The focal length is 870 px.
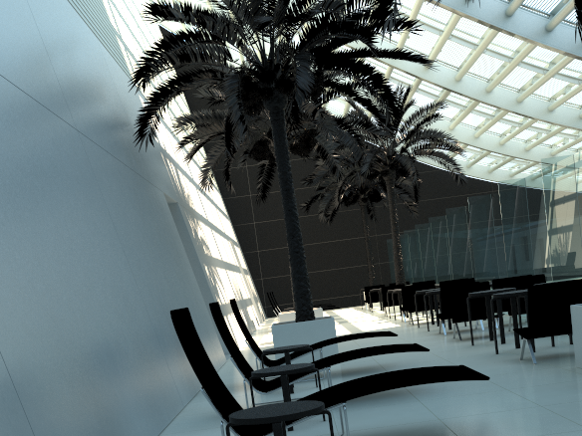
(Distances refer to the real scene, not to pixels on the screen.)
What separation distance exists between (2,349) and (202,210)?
1955 cm

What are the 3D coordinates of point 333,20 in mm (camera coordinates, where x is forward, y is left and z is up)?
(13346, -616, 2789)

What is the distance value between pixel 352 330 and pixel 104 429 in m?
14.6

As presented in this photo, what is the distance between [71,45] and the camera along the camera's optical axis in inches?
473

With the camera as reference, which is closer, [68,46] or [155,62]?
[68,46]

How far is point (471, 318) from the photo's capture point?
1362 cm

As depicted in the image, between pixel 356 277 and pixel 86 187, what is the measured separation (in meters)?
30.2

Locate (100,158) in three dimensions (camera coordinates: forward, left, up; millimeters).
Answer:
(10733, 2274, 679)

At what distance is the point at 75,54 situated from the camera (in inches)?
474

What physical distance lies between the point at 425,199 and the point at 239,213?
8.17 metres

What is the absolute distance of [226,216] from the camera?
36685 mm

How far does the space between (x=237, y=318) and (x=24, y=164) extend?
4.51m

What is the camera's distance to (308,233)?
38924 mm

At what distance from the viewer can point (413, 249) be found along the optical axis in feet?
101

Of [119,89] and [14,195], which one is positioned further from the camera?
[119,89]

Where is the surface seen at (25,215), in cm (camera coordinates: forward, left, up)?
(646, 193, 1)

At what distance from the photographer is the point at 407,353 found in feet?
42.0

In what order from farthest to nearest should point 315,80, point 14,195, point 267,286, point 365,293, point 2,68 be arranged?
point 267,286
point 365,293
point 315,80
point 2,68
point 14,195

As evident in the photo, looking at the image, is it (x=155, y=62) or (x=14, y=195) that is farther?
(x=155, y=62)

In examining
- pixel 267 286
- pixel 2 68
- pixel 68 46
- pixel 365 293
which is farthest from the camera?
pixel 267 286

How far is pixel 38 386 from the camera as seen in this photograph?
5.17 m

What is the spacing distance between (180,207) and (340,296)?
2107 cm

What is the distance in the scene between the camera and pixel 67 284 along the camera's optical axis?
6.83m
